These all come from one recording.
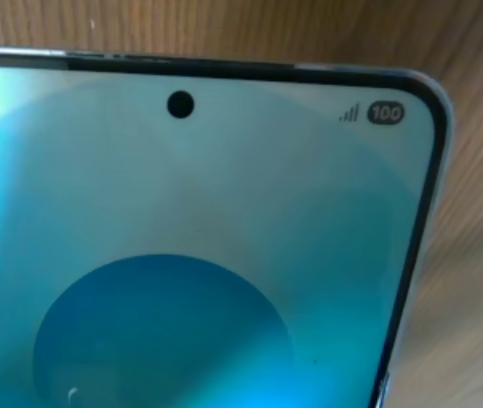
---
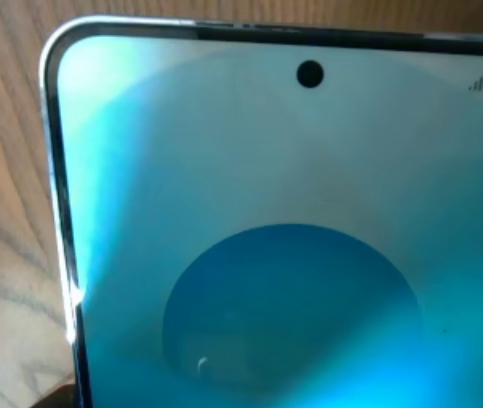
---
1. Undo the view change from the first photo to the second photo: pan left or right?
right
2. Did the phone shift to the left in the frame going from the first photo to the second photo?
no
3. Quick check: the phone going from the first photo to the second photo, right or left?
right
